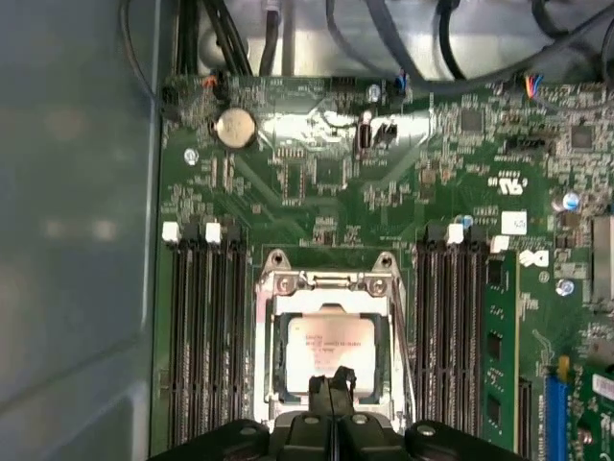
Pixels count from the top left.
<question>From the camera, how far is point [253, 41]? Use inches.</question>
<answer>8.6 in</answer>
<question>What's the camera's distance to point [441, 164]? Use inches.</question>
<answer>7.8 in</answer>
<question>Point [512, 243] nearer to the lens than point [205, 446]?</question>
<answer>No</answer>
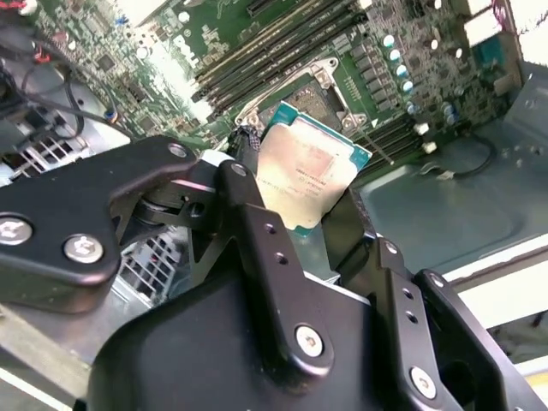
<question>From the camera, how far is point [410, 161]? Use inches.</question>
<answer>12.7 in</answer>
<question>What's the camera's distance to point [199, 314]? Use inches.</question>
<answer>2.6 in</answer>
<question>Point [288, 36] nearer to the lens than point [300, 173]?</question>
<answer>No</answer>
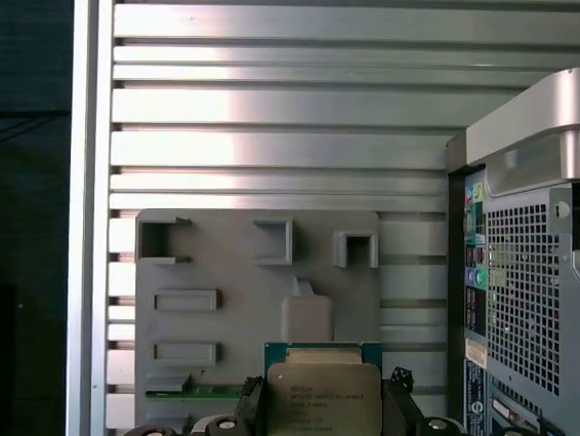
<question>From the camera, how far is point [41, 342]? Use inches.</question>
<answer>46.7 in</answer>
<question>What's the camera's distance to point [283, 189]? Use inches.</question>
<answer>14.7 in</answer>
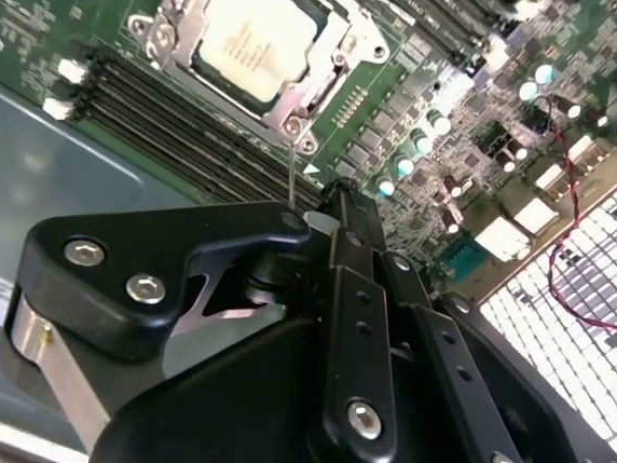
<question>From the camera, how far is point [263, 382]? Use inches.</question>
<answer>2.8 in</answer>
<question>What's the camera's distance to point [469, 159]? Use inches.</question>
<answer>8.7 in</answer>
